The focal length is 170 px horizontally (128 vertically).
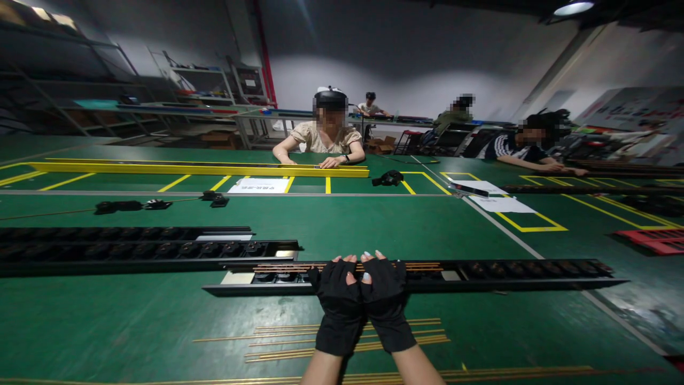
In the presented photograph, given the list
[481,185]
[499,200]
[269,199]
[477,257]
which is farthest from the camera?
[481,185]

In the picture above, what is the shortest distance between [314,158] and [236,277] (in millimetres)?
1032

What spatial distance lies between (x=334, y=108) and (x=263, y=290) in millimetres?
1100

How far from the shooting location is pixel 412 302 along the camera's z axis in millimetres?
346

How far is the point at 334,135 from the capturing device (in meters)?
1.095

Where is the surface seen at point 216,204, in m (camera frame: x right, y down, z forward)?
(-0.468, 0.061, 0.605)

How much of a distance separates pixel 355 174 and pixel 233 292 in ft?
2.226

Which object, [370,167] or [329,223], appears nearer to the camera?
[329,223]

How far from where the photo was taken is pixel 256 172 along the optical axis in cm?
78.2

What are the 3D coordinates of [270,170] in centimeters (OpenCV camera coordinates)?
(-35.7, -13.0, 79.0)

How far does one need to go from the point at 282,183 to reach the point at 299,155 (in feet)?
1.745

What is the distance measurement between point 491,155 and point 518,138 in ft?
0.725

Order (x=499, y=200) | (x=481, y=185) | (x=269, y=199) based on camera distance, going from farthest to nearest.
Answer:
1. (x=481, y=185)
2. (x=499, y=200)
3. (x=269, y=199)

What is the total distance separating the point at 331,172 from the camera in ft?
2.675

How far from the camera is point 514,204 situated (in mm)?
742

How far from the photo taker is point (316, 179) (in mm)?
1668

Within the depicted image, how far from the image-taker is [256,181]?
29.69 inches

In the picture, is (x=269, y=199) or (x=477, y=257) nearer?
(x=477, y=257)

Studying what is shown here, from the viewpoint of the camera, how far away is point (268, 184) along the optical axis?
0.746 meters

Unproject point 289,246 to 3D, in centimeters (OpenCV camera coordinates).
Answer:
(-15.0, 19.6, 44.5)

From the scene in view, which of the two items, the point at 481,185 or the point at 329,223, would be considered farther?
the point at 481,185

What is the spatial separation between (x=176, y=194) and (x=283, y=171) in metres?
0.398

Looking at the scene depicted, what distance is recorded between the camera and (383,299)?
275 mm
